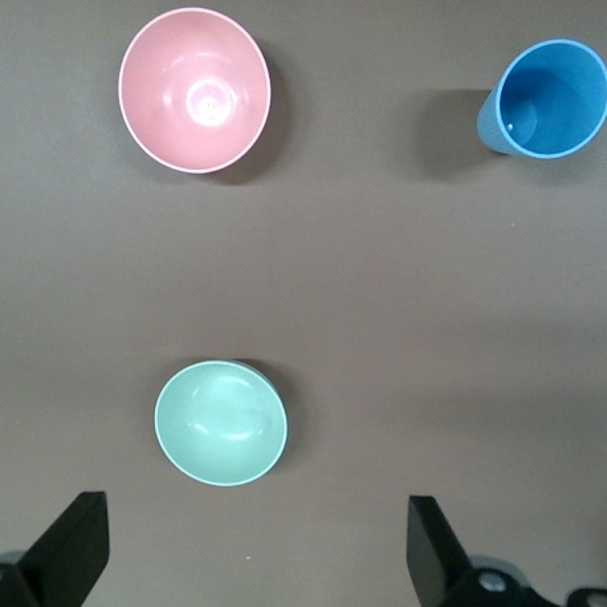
Should the hand be moved left or right to match up with the green bowl at column 220, row 418?
a. left
b. right
Answer:
a
Could you estimate how far the pink bowl at column 194, row 73 is from the fingertips of the gripper?
a. 30.1 inches
b. 17.3 inches
c. 52.2 inches
d. 90.6 inches
Answer:
b
how far till the fingertips are even with the green bowl at column 220, row 418
a. 15.4 inches
b. 28.8 inches
c. 53.6 inches
Answer:
a
